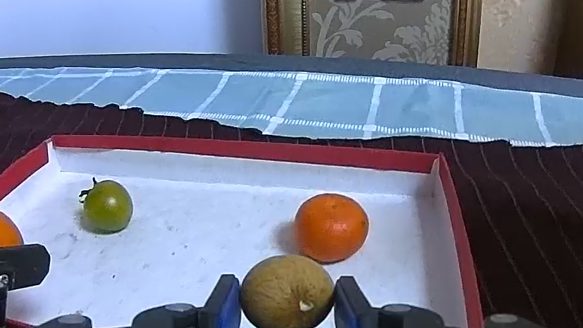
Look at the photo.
Does the left side of the frame lie nearer to the green tomato at (106, 201) than the right side does? Yes
Which object has less sideways clearance from the picture's left border, the green tomato at (106, 201) or the small orange at (329, 222)? The green tomato
Would the green tomato at (106, 201) take up less of the picture if it were relocated to the small brown kiwi-like fruit at (286, 294)'s position? No
Would it be incorrect to say the green tomato at (106, 201) sits farther from the lens than the small brown kiwi-like fruit at (286, 294)? No
